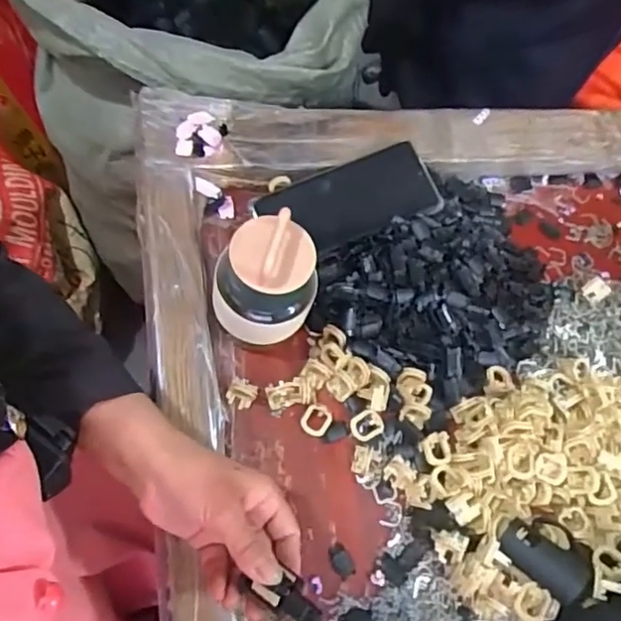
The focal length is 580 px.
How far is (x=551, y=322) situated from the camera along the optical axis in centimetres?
53.5

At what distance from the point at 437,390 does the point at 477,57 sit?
500 mm

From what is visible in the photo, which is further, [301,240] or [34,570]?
[301,240]

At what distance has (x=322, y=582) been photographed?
16.87 inches

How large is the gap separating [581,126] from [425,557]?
1.523ft

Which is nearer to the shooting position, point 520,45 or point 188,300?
point 188,300

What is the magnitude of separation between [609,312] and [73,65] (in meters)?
0.632

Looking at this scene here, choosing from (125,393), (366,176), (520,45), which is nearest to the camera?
(125,393)

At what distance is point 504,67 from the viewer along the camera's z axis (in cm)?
74.1

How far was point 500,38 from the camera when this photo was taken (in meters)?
0.739

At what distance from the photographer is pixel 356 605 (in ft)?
1.392

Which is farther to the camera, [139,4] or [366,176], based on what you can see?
[139,4]

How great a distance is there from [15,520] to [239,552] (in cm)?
13.1

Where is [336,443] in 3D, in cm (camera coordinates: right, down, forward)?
(2.1, 10.9, 47.2)

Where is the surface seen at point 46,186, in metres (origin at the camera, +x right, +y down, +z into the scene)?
(-0.417, -0.195, 0.913)

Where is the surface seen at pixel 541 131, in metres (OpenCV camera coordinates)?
(0.239, -0.185, 0.599)

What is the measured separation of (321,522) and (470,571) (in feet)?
0.377

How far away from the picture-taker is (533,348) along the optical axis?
526mm

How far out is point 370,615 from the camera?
422mm

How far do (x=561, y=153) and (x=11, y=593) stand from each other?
23.24 inches

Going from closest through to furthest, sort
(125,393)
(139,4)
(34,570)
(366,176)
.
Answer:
(34,570) → (125,393) → (366,176) → (139,4)

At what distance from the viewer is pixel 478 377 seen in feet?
1.681

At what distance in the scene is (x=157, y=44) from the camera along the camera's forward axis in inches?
23.07
